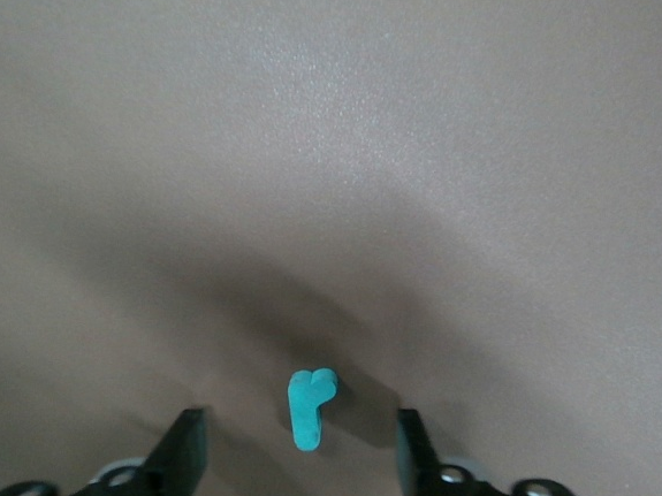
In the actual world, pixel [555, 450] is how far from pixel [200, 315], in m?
0.133

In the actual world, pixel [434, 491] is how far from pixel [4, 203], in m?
0.157

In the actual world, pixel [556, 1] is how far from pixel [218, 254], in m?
0.132

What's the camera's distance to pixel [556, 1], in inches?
5.4

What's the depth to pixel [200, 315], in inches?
5.9

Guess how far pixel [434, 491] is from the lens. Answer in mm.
103

